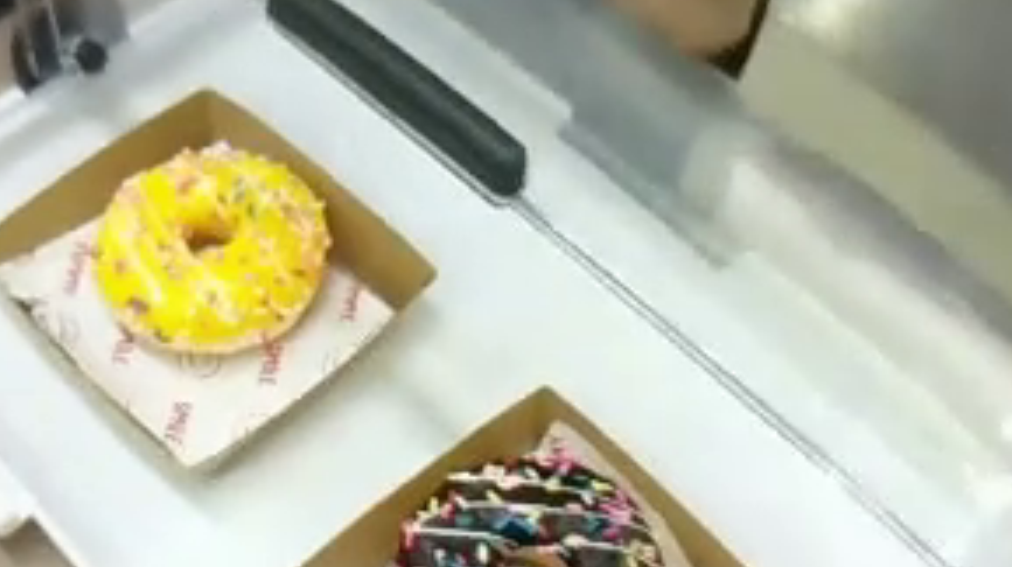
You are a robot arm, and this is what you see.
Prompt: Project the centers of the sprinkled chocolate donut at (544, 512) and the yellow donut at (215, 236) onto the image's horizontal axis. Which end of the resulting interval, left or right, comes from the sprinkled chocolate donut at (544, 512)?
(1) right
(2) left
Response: 1

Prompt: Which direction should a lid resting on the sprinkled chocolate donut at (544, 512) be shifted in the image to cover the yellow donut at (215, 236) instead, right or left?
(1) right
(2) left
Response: 2

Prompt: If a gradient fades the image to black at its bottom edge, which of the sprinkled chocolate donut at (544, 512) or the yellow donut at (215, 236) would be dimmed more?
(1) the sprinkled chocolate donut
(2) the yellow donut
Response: 1

